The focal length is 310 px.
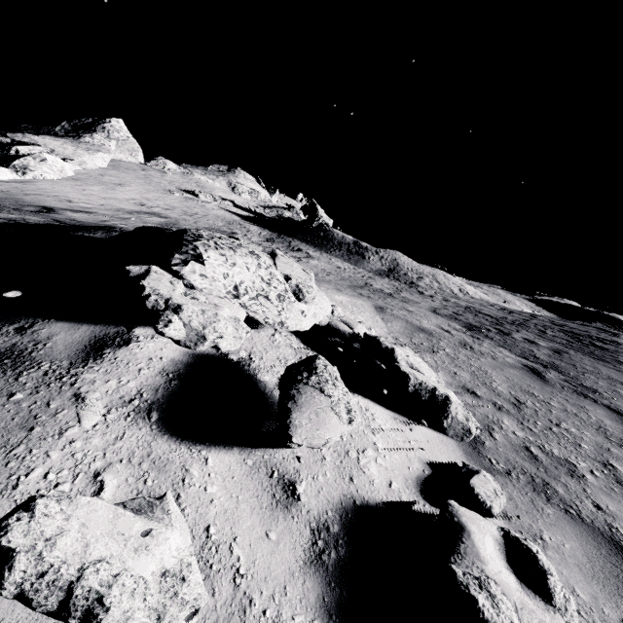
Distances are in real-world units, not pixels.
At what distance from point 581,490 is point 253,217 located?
39797 millimetres

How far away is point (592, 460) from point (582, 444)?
0.39 meters

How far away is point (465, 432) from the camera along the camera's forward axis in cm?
378

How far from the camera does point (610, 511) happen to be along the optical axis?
316cm

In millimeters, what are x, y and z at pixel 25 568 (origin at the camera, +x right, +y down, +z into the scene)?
(-859, 774, 937)

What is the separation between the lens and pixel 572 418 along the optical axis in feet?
16.6

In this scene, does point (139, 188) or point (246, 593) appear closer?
point (246, 593)

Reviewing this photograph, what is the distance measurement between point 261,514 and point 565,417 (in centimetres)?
539

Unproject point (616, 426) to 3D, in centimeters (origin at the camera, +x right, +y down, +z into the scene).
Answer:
(499, 188, 509)

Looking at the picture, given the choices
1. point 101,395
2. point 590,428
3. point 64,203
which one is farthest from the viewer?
point 64,203

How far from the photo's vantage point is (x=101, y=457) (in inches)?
75.1

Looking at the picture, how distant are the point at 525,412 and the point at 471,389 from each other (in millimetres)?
790

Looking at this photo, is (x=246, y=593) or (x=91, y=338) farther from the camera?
(x=91, y=338)

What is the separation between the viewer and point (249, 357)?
341 centimetres

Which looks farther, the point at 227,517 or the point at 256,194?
the point at 256,194

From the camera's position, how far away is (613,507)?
322cm

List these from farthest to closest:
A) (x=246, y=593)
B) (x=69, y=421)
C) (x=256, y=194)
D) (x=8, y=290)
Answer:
(x=256, y=194) → (x=8, y=290) → (x=69, y=421) → (x=246, y=593)

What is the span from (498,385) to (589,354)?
7073 millimetres

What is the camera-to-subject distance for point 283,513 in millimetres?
1999

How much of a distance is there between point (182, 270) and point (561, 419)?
5.90 metres

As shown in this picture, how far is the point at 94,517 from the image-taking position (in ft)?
3.67

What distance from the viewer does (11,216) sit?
9.81 metres

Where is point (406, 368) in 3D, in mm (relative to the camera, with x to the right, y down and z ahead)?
(1200, 720, 3938)
